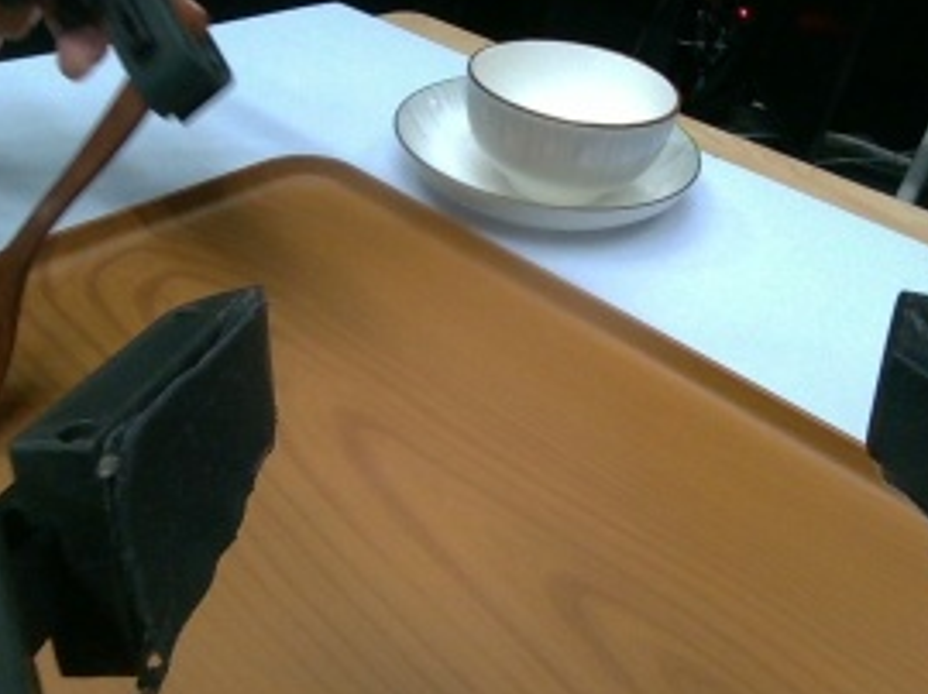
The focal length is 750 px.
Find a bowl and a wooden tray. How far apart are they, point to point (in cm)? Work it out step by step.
Bowl: at (575, 132), depth ≈ 35.8 cm
Wooden tray: at (561, 527), depth ≈ 25.0 cm
Difference in the image plane ≈ 15.6 cm
Depth difference = 35.8 - 25.0 = 10.8 cm
Distance = √(difference in the image plane² + depth difference²) = √(15.6² + 10.8²) = 19.0 cm
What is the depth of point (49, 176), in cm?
39.2
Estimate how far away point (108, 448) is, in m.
0.063
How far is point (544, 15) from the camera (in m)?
1.694
